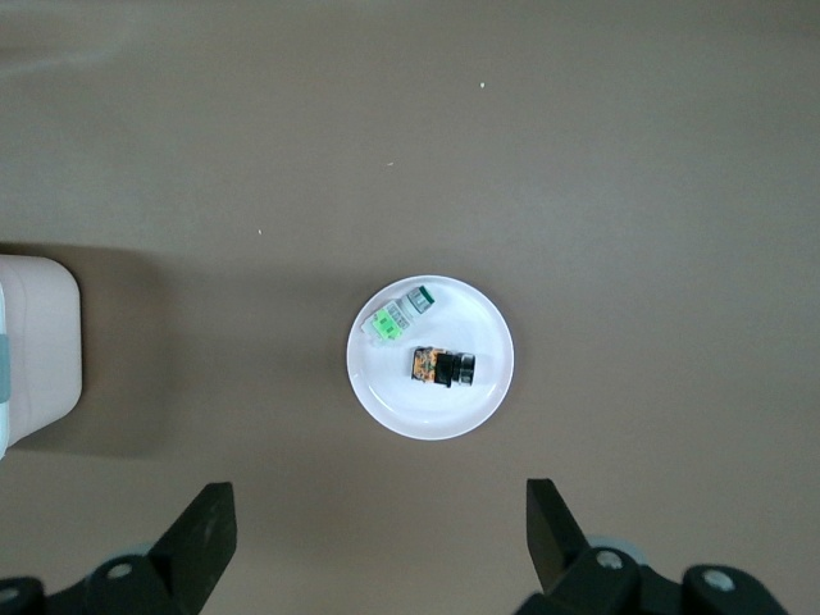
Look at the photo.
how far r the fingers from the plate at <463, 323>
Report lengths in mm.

roughly 398 mm

